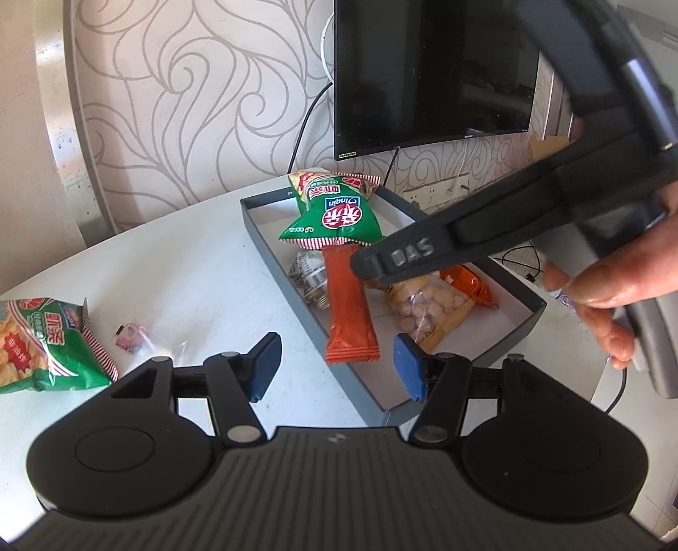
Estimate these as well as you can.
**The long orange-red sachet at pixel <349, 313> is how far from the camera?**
20.4 centimeters

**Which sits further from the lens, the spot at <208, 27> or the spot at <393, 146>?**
the spot at <393, 146>

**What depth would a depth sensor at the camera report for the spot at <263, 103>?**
53.4 centimeters

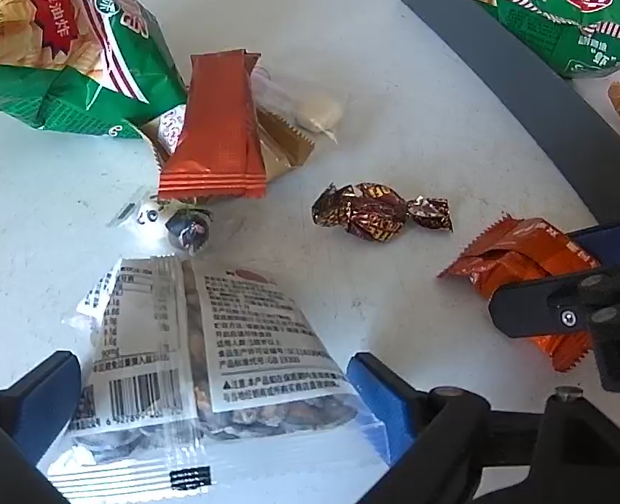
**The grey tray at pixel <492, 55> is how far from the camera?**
29.8 centimeters

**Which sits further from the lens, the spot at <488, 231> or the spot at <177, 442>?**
the spot at <488, 231>

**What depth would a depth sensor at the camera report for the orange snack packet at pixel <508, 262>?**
18.6 centimeters

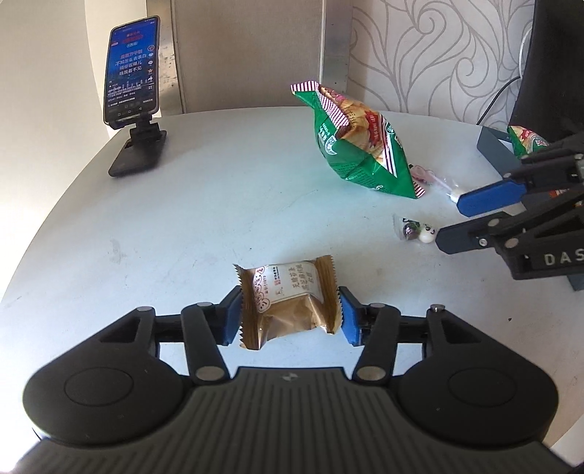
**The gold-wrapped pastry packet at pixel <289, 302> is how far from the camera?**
13.6 centimeters

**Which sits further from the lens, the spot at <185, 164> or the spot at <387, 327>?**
the spot at <185, 164>

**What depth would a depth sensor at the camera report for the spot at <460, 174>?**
29.3 centimeters

